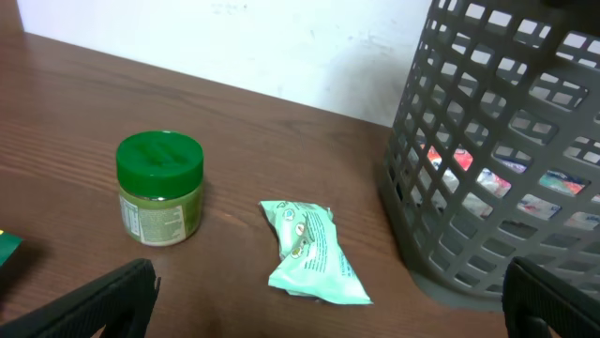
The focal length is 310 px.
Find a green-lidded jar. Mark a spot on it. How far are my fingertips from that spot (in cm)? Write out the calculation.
Where the fingertips would meet: pixel (299, 277), depth ≈ 9.5 cm
Green-lidded jar: pixel (159, 155), depth ≈ 24.3 cm
Forward = object depth − fingertip depth = 24.3 − 9.5 = 14.8 cm
Right of the fingertips ≈ -11.3 cm
Down from the fingertips ≈ -4.5 cm
Total distance = √(forward² + right² + down²) = √(14.8² + (-11.3)² + (-4.5)²) = 19.2 cm
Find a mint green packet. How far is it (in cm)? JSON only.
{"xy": [313, 272], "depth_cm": 24.0}
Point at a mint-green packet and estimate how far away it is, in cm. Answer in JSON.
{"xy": [9, 240], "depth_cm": 19.7}
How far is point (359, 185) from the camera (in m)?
0.427
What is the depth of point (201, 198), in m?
0.275
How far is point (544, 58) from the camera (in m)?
0.169
